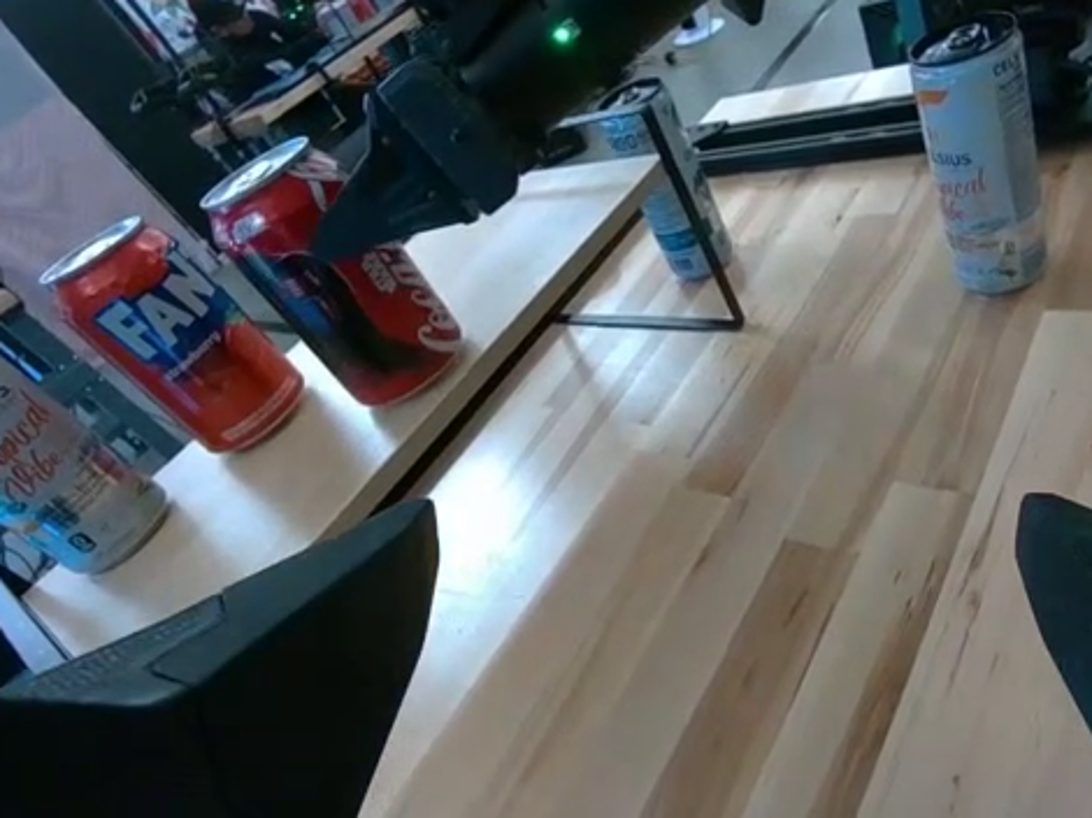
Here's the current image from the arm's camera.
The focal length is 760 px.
Tell me how wide the red can seen at column 145, row 305 is.
=> approximately 6.1 cm
In this picture, how far from the camera is the red can seen at column 145, row 305?
=> approximately 35.8 cm
